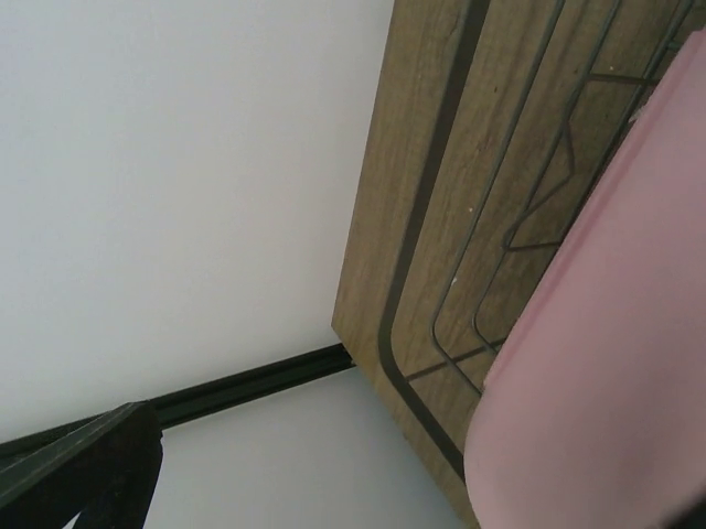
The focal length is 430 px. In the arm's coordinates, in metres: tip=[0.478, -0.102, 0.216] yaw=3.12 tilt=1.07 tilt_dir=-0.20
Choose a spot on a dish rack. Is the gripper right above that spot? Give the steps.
Dish rack: pixel (563, 146)
Spot straight below the gripper: right of the image
Error right in the image ≈ -0.101 m
Error up in the image ≈ 0.058 m
Image right, in the arm's axes = (cos(yaw), sin(yaw)) = (cos(3.12), sin(3.12)) = (-1.000, 0.022)
Image up, in the arm's axes = (-sin(yaw), cos(yaw)) = (-0.022, -1.000)
Move = error right · image right + error up · image up = -0.101 · (-1.000, 0.022) + 0.058 · (-0.022, -1.000) = (0.100, -0.060) m
Target = tip + move = (0.478, -0.102) + (0.100, -0.060) = (0.578, -0.162) m
Distance to move = √(0.100² + (-0.060)²) = 0.117 m
Lined up (within 0.02 m)? 0.117 ≥ 0.02, so no
